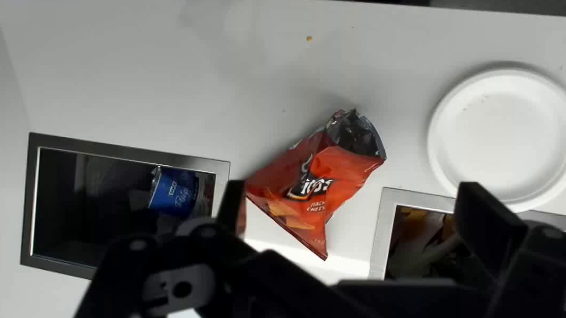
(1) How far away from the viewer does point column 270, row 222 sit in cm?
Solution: Approximately 47.3 centimetres.
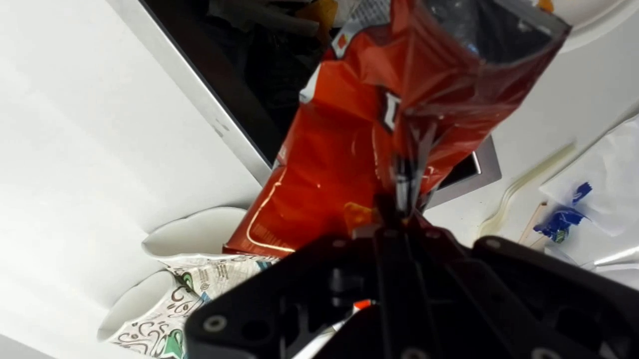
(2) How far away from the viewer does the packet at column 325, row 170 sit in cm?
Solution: Approximately 15.3 centimetres.
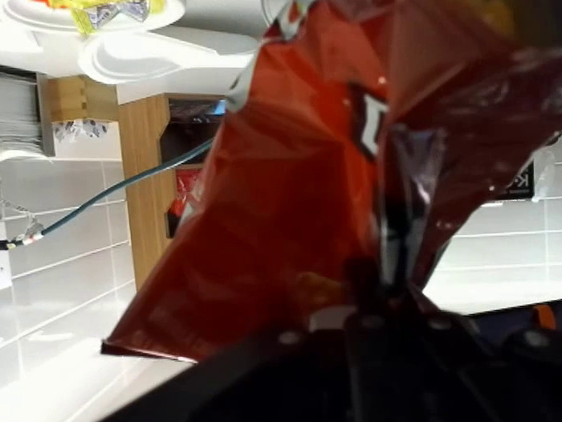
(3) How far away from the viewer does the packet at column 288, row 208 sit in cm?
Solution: Approximately 15.0 centimetres.
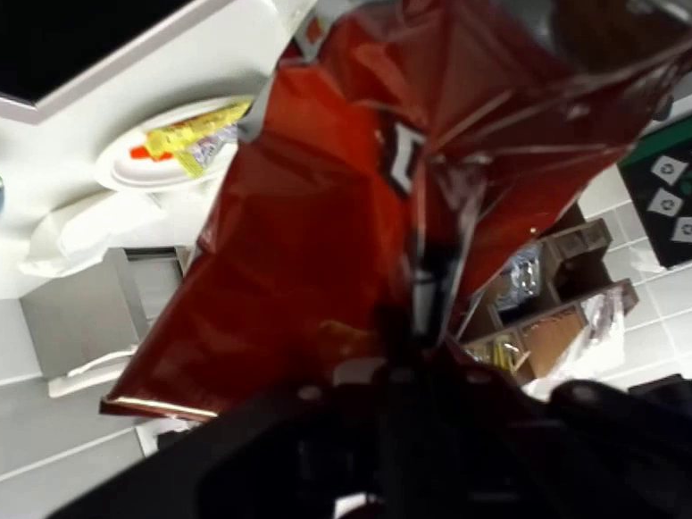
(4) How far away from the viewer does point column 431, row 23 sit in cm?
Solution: Approximately 12.6 centimetres.
